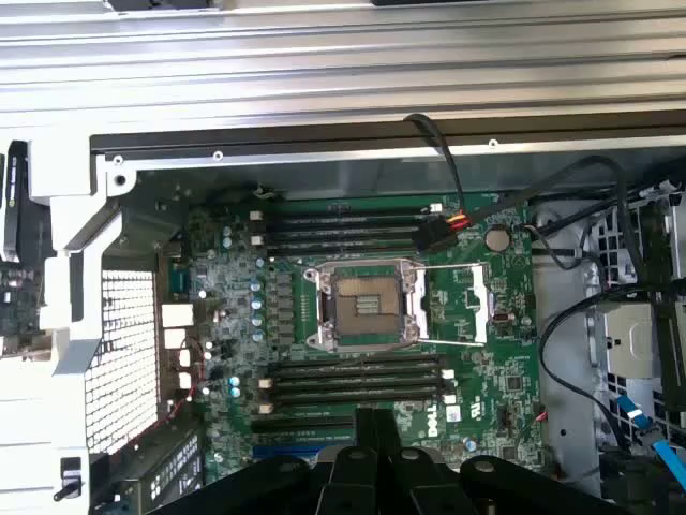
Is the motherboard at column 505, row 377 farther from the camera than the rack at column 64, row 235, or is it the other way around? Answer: The motherboard is more distant.
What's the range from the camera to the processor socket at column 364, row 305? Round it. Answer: The camera is 36 cm from the processor socket at column 364, row 305.
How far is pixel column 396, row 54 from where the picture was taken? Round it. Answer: Somewhere near 38 cm.
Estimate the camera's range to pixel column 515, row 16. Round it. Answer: Around 39 cm.
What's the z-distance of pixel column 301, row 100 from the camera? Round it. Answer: The camera is 38 cm from pixel column 301, row 100.
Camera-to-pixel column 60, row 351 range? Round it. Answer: About 34 cm.
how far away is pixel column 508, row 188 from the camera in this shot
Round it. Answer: I'd estimate 35 cm.
